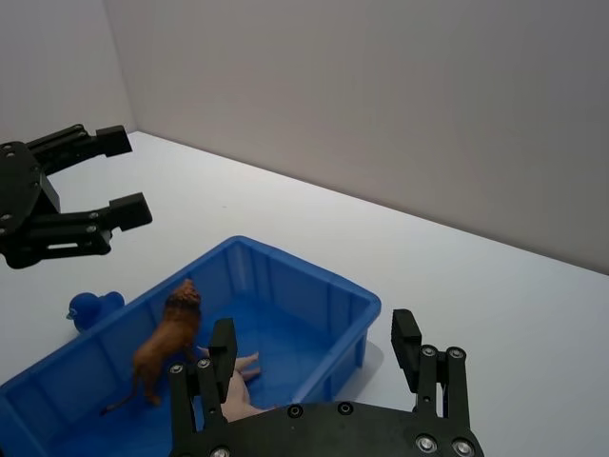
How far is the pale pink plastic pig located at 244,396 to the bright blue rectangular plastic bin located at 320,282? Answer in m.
Around 0.116 m.
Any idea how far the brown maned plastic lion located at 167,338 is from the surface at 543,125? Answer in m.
Around 0.442 m.
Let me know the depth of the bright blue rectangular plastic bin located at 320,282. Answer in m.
Around 0.346 m.
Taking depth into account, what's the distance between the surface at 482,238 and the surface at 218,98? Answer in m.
Around 0.511 m.
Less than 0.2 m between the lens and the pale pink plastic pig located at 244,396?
No.
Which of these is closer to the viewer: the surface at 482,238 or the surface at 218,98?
The surface at 482,238.
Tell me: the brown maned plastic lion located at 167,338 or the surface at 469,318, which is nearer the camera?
The brown maned plastic lion located at 167,338.
